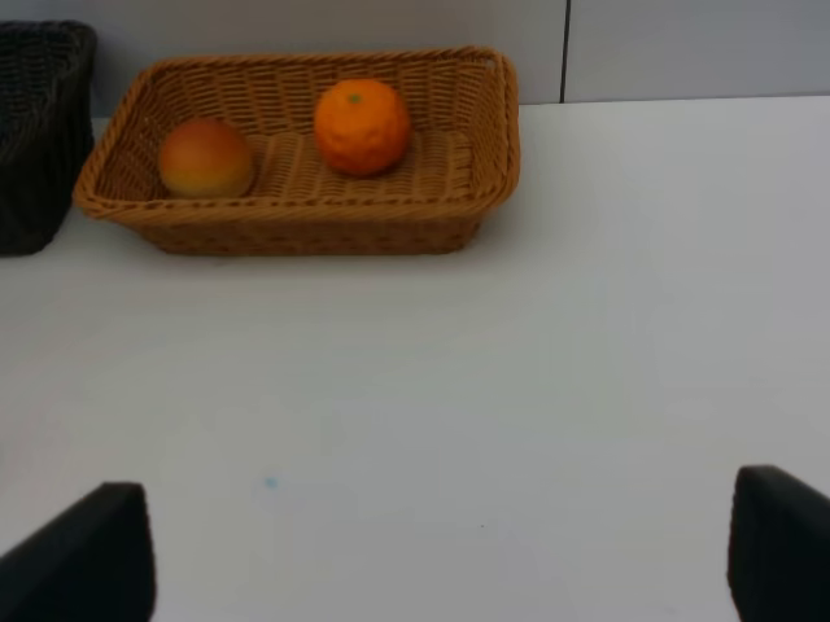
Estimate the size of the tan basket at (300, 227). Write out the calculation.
Real size ≈ 28.8 cm
Edges: (86, 163), (518, 148)
Size in the image = √((518 − 86)² + (163 − 148)²) = 432 px
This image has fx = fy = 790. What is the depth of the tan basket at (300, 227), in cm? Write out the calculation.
Depth = focal length × real size ÷ size in the image = 790 × 28.8 ÷ 432 = 52.7 cm
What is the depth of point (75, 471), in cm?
45.2
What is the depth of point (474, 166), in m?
0.60
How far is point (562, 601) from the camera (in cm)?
38.4
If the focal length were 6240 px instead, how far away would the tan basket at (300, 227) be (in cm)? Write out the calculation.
Depth = focal length × real size ÷ size in the image = 6240 × 28.8 ÷ 432 = 416.0 cm
